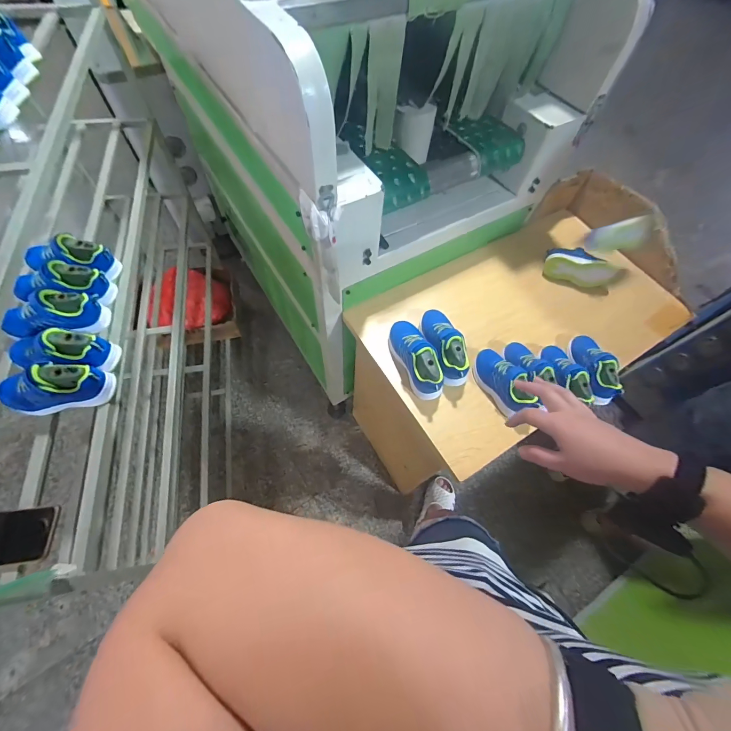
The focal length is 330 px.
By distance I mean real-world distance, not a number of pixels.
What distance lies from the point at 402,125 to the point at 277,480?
121.1cm

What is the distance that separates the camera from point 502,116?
2.532 feet

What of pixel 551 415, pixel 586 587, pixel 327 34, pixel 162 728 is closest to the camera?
pixel 162 728

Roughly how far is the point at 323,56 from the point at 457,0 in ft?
0.84

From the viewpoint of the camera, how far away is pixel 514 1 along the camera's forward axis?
24.01 inches

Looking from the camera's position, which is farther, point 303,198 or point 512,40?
point 512,40

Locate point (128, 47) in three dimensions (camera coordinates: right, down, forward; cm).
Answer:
(-95.3, -127.6, 134.5)

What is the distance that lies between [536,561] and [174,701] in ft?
4.74

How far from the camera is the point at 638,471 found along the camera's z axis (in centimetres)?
33.8

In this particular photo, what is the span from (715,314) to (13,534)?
82.15 inches

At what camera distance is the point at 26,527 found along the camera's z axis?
74.3cm

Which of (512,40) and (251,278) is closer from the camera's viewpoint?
(512,40)

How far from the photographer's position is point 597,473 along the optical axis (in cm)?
36.5

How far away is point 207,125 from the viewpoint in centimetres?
94.3

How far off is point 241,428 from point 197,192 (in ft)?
3.56

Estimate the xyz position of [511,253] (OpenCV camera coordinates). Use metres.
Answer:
(0.411, -0.315, 0.939)

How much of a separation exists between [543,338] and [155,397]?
3.944 feet

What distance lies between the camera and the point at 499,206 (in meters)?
0.87

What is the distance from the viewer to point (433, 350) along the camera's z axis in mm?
701

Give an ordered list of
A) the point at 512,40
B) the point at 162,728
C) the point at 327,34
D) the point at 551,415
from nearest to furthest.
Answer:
1. the point at 162,728
2. the point at 551,415
3. the point at 327,34
4. the point at 512,40

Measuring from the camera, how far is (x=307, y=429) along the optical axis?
141.5cm

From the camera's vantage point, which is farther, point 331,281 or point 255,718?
point 331,281

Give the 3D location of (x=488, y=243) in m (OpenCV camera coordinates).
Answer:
(0.350, -0.347, 0.953)
